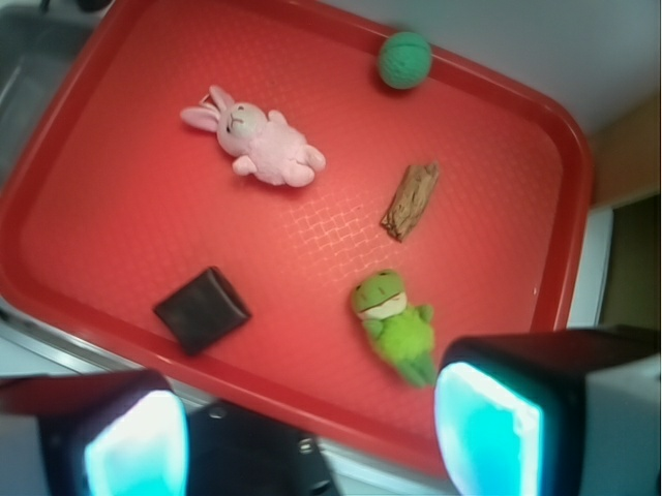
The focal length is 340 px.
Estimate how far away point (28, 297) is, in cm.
23.3
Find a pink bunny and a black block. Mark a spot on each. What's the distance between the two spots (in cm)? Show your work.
Pink bunny: pixel (259, 138), depth ≈ 25.4 cm
Black block: pixel (202, 308), depth ≈ 23.4 cm
Gap across the image ≈ 12.9 cm
Depth gap = 25.4 - 23.4 = 2.0 cm
Total distance = √(gap across the image² + depth gap²) = √(12.9² + 2.0²) = 13.1 cm
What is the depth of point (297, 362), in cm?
25.3
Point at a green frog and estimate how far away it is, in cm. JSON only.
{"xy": [396, 322], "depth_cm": 23.8}
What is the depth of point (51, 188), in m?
0.255
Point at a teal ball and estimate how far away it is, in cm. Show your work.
Position in the image: (402, 59)
Edges: (404, 31), (404, 89)
Size in the image = 89 - 31 = 58 px
Actual size ≈ 4.7 cm
Distance from the camera = focal length · actual size / size in the image = 340 · 4.7 / 58 = 27.6 cm
